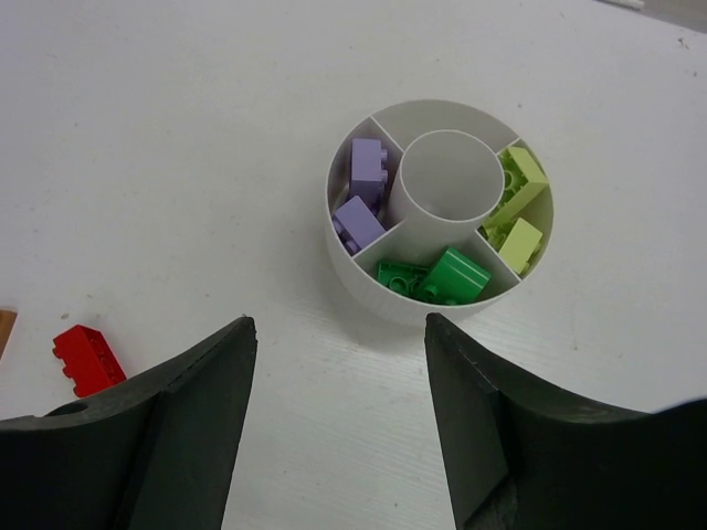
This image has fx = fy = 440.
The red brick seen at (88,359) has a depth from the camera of 291 mm.
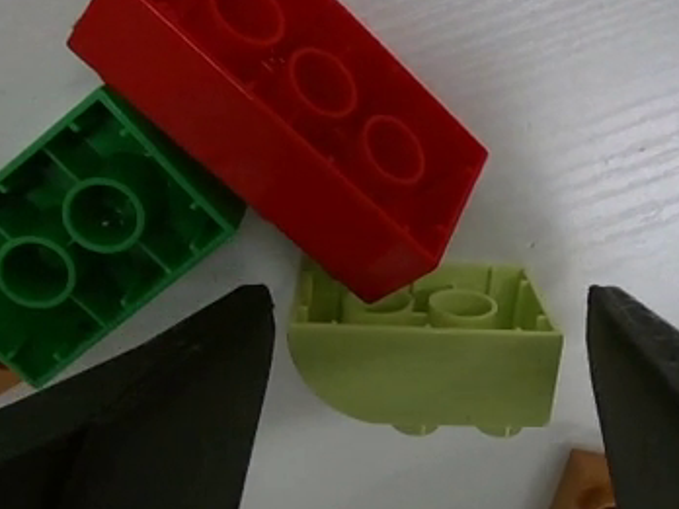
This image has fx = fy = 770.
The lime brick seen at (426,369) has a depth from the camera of 133 mm.
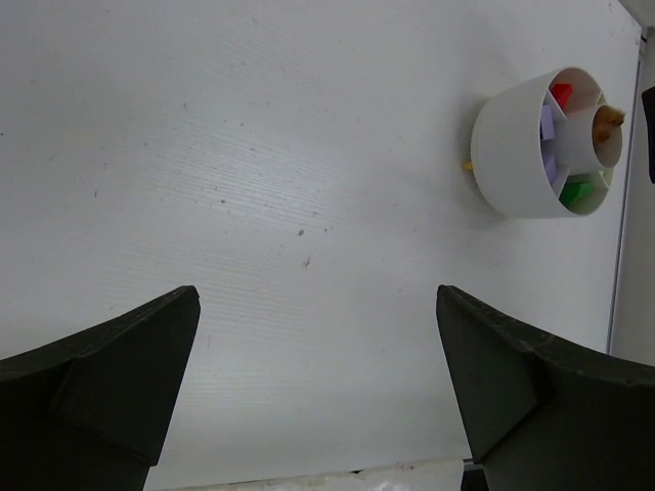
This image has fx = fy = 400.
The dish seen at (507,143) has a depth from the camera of 383 mm.
